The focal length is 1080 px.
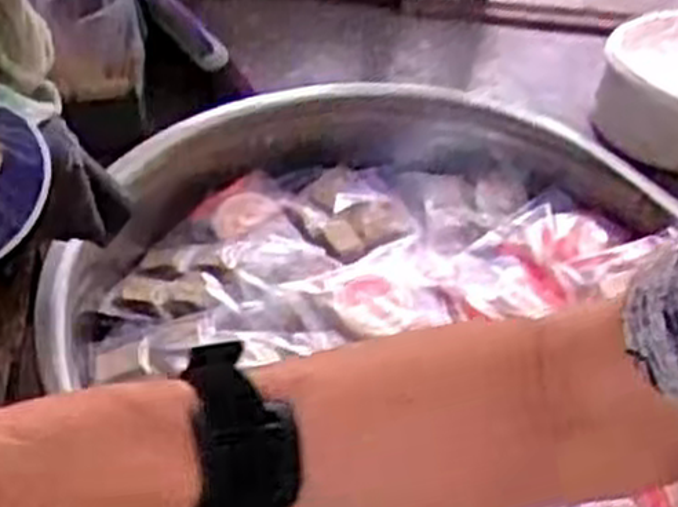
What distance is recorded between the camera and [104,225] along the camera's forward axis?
32.86 inches

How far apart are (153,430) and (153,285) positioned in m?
0.687

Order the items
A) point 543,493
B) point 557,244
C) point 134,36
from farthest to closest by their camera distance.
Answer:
point 134,36 > point 557,244 > point 543,493

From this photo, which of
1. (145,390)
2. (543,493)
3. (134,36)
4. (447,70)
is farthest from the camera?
(447,70)

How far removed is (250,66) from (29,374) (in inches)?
29.15

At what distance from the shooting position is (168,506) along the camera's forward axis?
0.349 meters

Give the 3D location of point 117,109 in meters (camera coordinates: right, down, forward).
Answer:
(-0.270, -0.176, 1.304)

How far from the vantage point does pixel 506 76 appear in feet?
4.861

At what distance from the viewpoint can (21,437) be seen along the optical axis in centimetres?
32.5

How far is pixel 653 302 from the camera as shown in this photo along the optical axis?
1.124ft

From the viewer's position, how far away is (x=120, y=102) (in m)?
1.290

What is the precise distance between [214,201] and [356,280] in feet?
0.581

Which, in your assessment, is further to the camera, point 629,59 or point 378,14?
point 378,14

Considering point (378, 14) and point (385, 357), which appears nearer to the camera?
point (385, 357)

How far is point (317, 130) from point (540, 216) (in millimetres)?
258

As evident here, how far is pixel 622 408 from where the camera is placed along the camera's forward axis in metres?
0.385

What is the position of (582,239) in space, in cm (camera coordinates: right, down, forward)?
(22.8, -1.3, 106.2)

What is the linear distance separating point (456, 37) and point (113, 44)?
0.505 meters

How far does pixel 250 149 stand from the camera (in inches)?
46.26

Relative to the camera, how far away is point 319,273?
3.371ft

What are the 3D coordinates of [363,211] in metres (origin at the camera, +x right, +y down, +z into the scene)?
(0.023, -0.042, 1.090)

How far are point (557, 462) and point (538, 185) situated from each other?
800 mm
